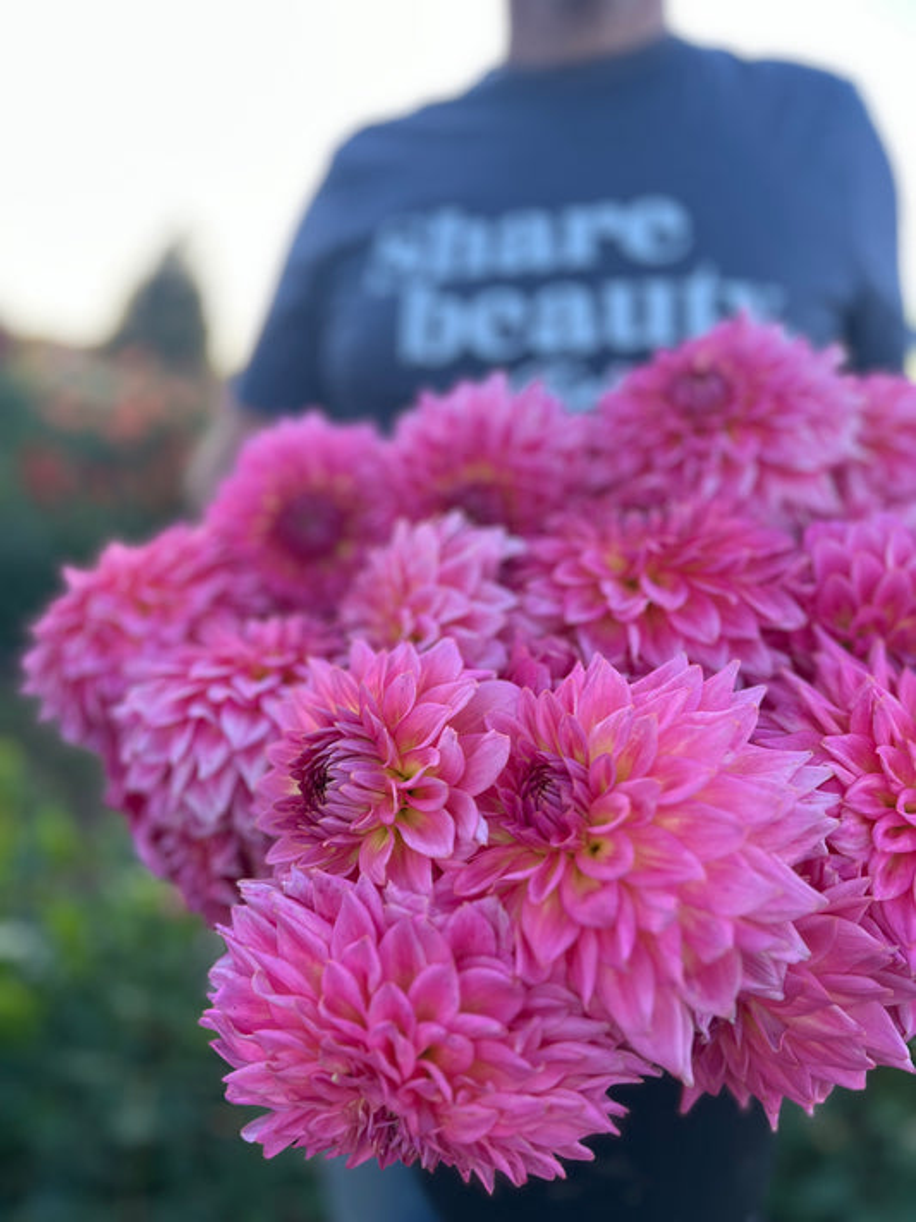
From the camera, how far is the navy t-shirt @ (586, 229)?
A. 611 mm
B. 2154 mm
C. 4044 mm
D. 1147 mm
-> D.
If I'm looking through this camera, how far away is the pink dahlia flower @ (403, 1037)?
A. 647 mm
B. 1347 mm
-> A.
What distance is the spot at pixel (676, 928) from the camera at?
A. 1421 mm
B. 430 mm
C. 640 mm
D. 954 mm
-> C.
